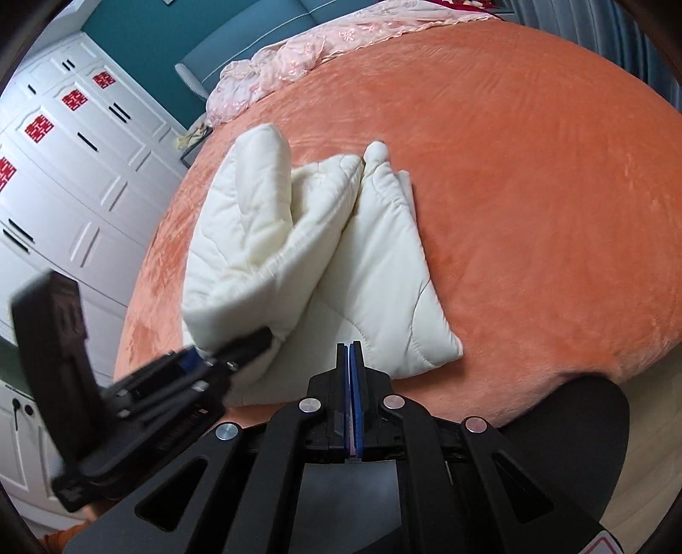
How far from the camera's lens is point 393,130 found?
14.91 inches

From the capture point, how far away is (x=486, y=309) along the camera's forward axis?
0.20 m

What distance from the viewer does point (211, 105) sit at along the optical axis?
1194 millimetres

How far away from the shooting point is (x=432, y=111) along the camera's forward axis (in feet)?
1.19

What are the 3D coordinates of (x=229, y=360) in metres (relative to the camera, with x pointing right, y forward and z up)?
(-0.061, 0.128, -0.039)

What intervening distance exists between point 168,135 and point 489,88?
7.490 ft

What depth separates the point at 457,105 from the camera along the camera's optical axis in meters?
0.34

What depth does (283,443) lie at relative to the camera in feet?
0.20

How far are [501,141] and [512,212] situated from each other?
0.13 metres

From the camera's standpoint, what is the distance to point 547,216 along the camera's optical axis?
0.20 m

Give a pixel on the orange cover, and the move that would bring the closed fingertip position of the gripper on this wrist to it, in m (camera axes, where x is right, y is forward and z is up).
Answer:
[532, 191], offset (0.203, 0.089, 0.139)

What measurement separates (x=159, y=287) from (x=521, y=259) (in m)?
0.70

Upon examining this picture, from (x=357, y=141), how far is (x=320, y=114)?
24.1 centimetres

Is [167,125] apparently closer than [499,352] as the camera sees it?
No

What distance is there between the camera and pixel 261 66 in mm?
998

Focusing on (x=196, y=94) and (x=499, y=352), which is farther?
(x=196, y=94)

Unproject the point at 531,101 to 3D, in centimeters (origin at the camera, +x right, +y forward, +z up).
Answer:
(31.7, 27.5, 31.2)

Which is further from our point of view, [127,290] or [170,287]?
[127,290]
